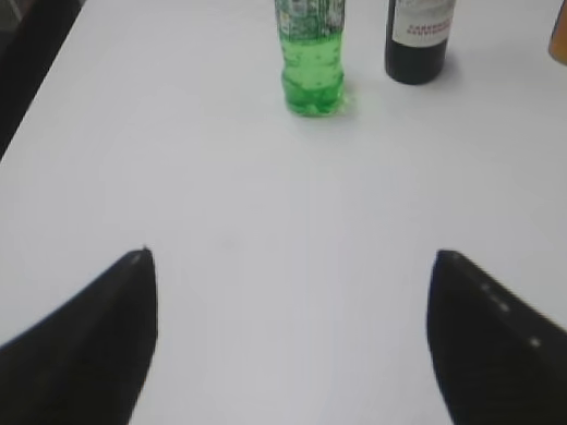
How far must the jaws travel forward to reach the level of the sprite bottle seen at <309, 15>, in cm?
About 34.7 centimetres along the axis.
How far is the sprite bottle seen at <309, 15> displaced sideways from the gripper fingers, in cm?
Roughly 1.9 centimetres to the right.
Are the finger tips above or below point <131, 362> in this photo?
The finger tips appear above point <131, 362> in the photo.
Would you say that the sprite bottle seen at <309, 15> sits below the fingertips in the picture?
No.
